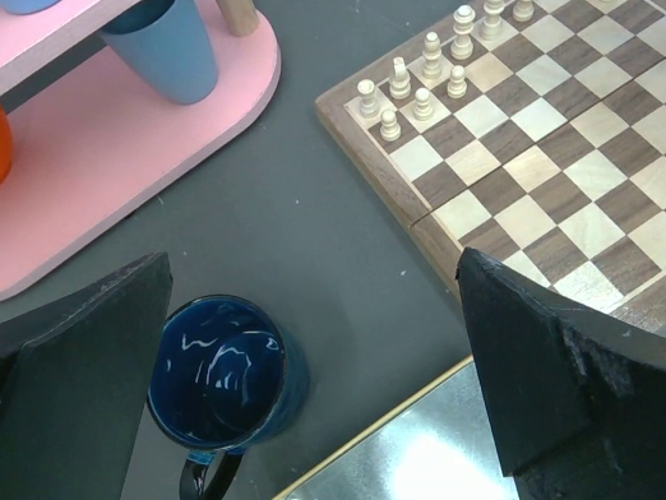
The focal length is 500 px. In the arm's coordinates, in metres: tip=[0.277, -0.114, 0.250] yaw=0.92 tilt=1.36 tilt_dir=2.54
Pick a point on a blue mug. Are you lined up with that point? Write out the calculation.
Blue mug: pixel (230, 376)
Where the gripper would land if it went straight down: (382, 378)
Offset right in the picture ≈ -0.108 m
Offset up in the picture ≈ 0.002 m
Picture right, in the arm's axes = (cos(yaw), sin(yaw)) = (cos(0.92), sin(0.92)) = (0.606, 0.796)
Picture up, in the arm's axes = (-sin(yaw), cos(yaw)) = (-0.796, 0.606)
Move = offset right * picture right + offset up * picture up = -0.108 * (0.606, 0.796) + 0.002 * (-0.796, 0.606) = (-0.067, -0.085) m
New position = tip + move = (0.277, -0.114) + (-0.067, -0.085) = (0.210, -0.199) m
Distance to move = sqrt((-0.067)^2 + (-0.085)^2) = 0.108 m
Lined up (within 0.02 m)? 0.108 >= 0.02, so no
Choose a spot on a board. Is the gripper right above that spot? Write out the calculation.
Board: pixel (547, 170)
Where the gripper would land if it went straight down: (382, 378)
Offset right in the picture ≈ 0.130 m
Offset up in the picture ≈ 0.135 m
Picture right, in the arm's axes = (cos(yaw), sin(yaw)) = (cos(0.92), sin(0.92)) = (0.606, 0.796)
Picture up, in the arm's axes = (-sin(yaw), cos(yaw)) = (-0.796, 0.606)
Move = offset right * picture right + offset up * picture up = 0.130 * (0.606, 0.796) + 0.135 * (-0.796, 0.606) = (-0.029, 0.185) m
New position = tip + move = (0.277, -0.114) + (-0.029, 0.185) = (0.248, 0.071) m
Distance to move = sqrt((-0.029)^2 + 0.185^2) = 0.187 m
Lined up (within 0.02 m)? 0.187 >= 0.02, so no
